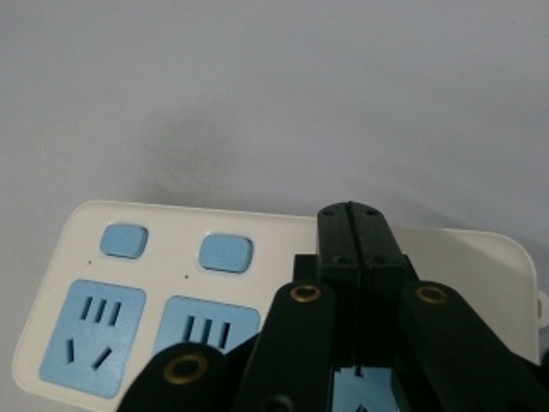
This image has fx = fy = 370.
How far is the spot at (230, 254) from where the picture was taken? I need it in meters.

0.124 m

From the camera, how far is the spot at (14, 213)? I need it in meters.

0.211 m

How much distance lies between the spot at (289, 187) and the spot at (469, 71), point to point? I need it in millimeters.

91 mm

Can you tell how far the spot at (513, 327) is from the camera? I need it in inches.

3.6 in

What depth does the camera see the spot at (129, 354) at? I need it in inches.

4.9 in

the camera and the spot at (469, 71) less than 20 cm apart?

Yep

